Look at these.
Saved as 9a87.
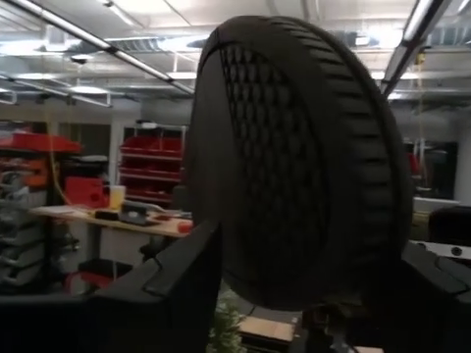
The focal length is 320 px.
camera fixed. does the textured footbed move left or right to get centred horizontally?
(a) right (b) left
b
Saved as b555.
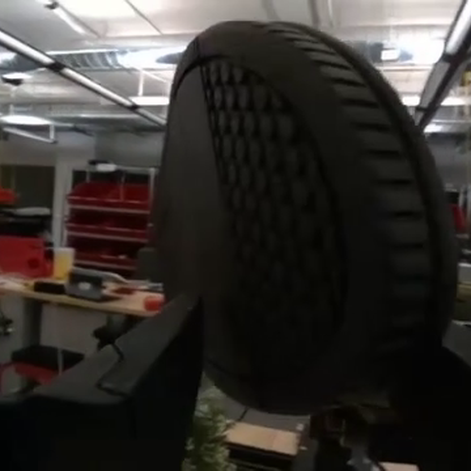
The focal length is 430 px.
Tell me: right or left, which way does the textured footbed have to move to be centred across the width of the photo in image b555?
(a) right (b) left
b
